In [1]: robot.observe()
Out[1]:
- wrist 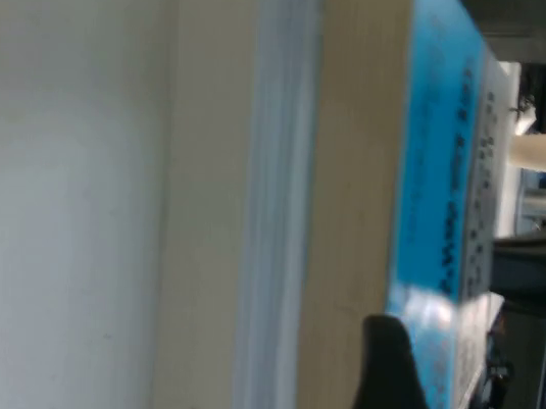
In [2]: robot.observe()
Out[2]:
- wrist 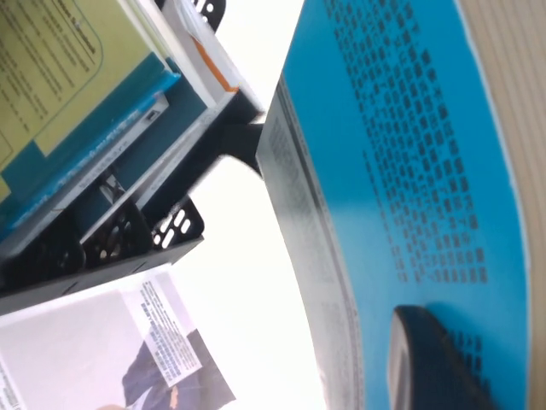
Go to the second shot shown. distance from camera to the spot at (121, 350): 0.477 m
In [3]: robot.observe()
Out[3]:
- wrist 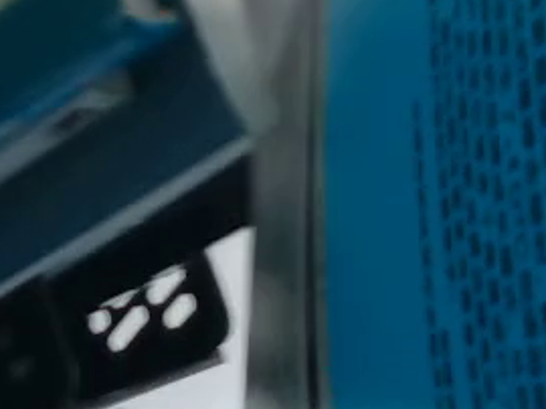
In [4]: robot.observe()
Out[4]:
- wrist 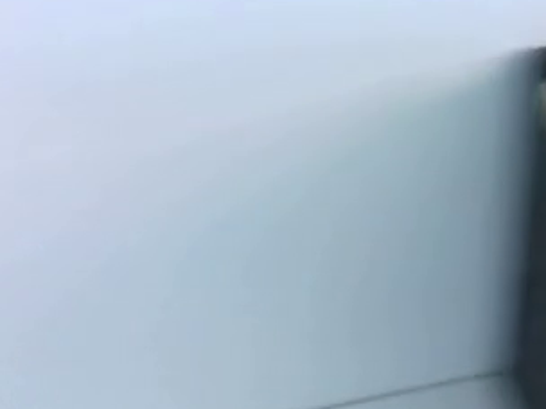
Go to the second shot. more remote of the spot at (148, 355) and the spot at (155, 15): the spot at (148, 355)
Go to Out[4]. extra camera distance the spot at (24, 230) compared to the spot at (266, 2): 0.071 m
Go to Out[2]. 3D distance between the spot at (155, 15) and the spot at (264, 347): 0.449 m
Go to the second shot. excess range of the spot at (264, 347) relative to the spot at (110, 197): 0.268 m
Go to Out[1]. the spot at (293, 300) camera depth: 0.164 m
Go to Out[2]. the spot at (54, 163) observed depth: 0.363 m
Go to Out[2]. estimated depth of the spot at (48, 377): 0.416 m
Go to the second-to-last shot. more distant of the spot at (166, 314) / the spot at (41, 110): the spot at (166, 314)
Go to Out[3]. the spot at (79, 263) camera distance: 0.436 m
